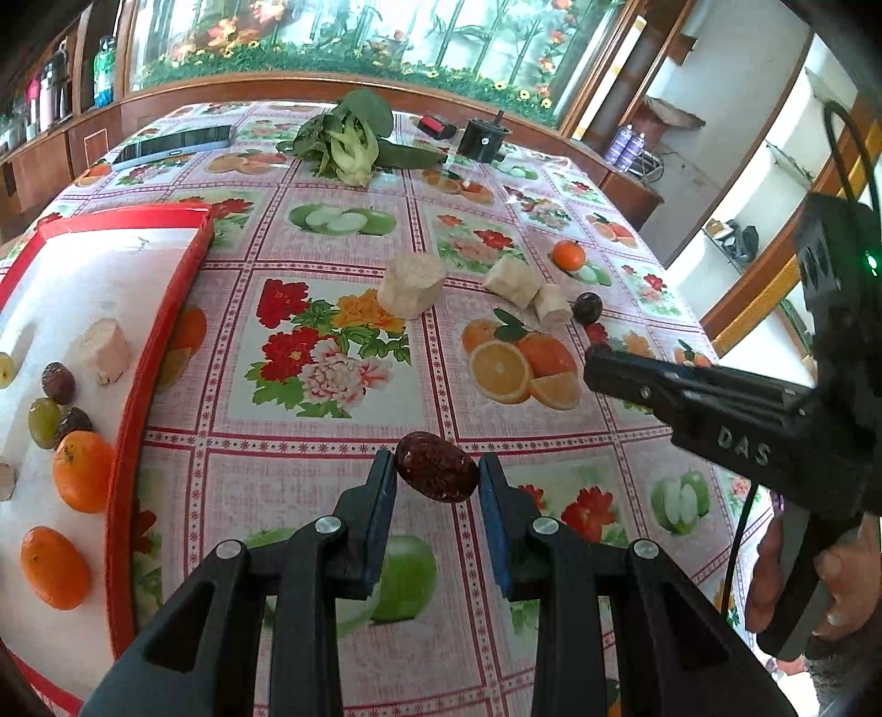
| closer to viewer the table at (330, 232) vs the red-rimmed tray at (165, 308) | the red-rimmed tray |
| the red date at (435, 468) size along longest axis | 3.2 centimeters |
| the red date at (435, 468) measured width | 2.1 centimeters |
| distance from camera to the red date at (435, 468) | 11.2 centimeters |
